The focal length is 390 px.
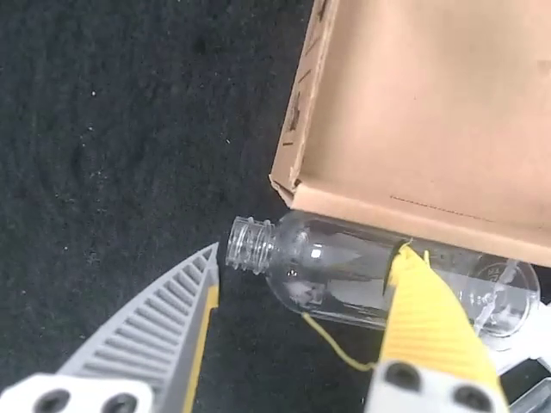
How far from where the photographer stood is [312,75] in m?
0.117

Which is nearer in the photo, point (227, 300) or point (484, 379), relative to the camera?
point (484, 379)

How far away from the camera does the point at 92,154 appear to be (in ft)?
0.496

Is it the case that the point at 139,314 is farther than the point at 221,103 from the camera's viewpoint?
No

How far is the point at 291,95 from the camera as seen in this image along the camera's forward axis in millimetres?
156

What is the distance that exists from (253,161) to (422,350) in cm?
9.5

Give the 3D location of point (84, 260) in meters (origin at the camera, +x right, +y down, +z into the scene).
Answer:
(-0.072, 0.023, 0.157)

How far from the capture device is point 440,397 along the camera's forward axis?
0.073 meters

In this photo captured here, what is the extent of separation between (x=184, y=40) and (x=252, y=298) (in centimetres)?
10.7

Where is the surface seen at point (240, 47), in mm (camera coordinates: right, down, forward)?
(-10, -60, 152)

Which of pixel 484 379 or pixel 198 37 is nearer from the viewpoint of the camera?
pixel 484 379

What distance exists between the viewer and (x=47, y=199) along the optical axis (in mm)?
152

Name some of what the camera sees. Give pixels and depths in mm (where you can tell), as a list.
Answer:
- bare bottle (344,272)
- black table (104,128): 151 mm
- box (413,128): 161 mm

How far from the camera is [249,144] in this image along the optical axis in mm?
157

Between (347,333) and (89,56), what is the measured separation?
15.3 cm

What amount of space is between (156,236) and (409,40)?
0.128m

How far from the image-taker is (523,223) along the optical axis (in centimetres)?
17.0

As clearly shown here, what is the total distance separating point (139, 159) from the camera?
15.3cm
